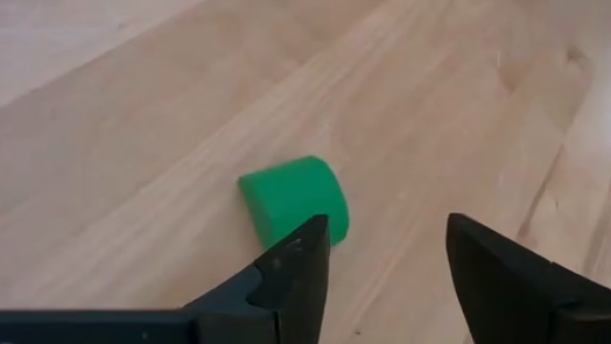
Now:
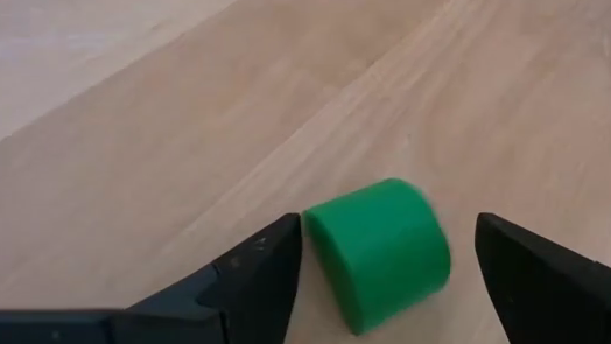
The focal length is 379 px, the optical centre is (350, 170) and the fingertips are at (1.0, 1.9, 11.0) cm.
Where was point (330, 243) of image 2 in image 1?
[258, 202]
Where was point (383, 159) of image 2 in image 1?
[306, 139]
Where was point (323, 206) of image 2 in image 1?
[254, 175]
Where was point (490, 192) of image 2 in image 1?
[393, 167]
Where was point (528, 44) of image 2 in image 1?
[435, 53]
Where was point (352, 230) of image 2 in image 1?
[274, 192]
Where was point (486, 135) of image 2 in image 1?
[394, 124]
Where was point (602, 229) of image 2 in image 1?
[482, 199]
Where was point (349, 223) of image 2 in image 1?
[275, 189]
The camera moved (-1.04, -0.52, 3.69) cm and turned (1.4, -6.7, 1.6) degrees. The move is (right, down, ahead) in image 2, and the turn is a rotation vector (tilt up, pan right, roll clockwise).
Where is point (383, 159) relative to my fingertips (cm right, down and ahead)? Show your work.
Same point in image 1: (306, 139)
Lens distortion: small
Corrected for the turn = (306, 139) rotated by (-1.4, 6.7, -1.6) degrees = (350, 149)
Disparity in x = 350 - 383 = -33 px
Pixels from centre = 350 - 350 = 0 px
Depth = (focal length * move right - pixels from centre * move ahead) / disparity = (379 * (-1.04) - 0 * 3.69) / (-33) = (-394.16 - 0) / (-33) = -394.16 / (-33) = 11.9 cm
Right of the camera = (x - centre x) * depth / focal length = (383 - 350) * 11.9 / 379 = 1.0 cm
Down from the camera = (y - centre y) * depth / focal length = (159 - 170) * 11.9 / 379 = -0.3 cm
Offset = (right, down, depth) - fingertips = (1.0, -0.3, 11.9) - (1.0, 1.9, 11.0) = (0.0, -2.2, 0.9) cm
Between the fingers? no
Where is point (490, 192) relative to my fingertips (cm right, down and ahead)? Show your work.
Same point in image 1: (393, 167)
Lens distortion: small
Corrected for the turn = (393, 167) rotated by (-1.4, 6.7, -1.6) degrees = (439, 174)
Disparity in x = 439 - 490 = -51 px
Pixels from centre = 439 - 350 = 89 px
Depth = (focal length * move right - pixels from centre * move ahead) / disparity = (379 * (-1.04) - 89 * 3.69) / (-51) = (-394.16 - 328.41) / (-51) = -722.57 / (-51) = 14.2 cm
Right of the camera = (x - centre x) * depth / focal length = (490 - 350) * 14.2 / 379 = 5.2 cm
Down from the camera = (y - centre y) * depth / focal length = (192 - 170) * 14.2 / 379 = 0.8 cm
Offset = (right, down, depth) - fingertips = (5.2, 0.8, 14.2) - (1.0, 1.9, 11.0) = (4.2, -1.1, 3.2) cm
Between the fingers? no
